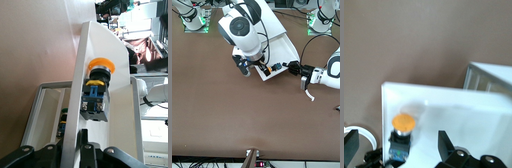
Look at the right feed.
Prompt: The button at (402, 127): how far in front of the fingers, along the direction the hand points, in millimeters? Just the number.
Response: 51

